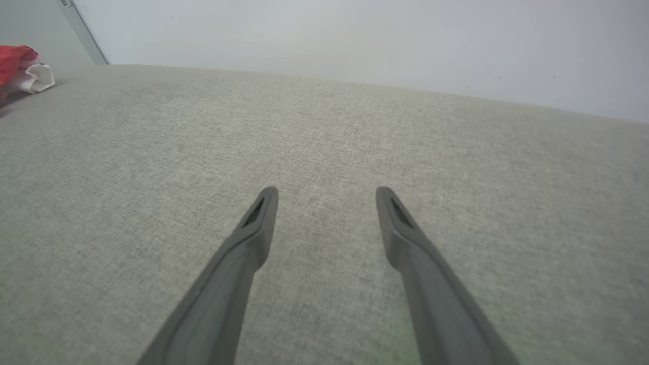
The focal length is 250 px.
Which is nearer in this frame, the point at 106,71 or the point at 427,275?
the point at 427,275

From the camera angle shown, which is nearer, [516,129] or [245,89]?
[516,129]

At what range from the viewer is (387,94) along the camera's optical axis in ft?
0.825

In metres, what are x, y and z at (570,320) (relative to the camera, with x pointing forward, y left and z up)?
(0.085, -0.090, -0.052)

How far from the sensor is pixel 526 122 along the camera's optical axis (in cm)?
19.5

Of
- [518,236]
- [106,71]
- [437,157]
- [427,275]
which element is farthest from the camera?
[106,71]

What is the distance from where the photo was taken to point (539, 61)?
326 mm

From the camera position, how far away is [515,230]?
0.374 feet

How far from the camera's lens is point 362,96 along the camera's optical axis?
24.4 centimetres

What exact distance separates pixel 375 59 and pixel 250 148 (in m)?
0.324

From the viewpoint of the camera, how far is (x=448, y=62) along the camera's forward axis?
1.213ft

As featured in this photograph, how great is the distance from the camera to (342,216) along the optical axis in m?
0.124

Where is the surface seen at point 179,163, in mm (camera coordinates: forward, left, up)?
(164, 96, 11)

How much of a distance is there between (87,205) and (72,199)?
0.64 inches

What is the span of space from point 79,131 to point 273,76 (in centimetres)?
20.0

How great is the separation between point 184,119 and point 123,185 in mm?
81

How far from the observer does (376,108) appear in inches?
8.49

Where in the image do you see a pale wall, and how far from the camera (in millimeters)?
[354, 36], 397 millimeters
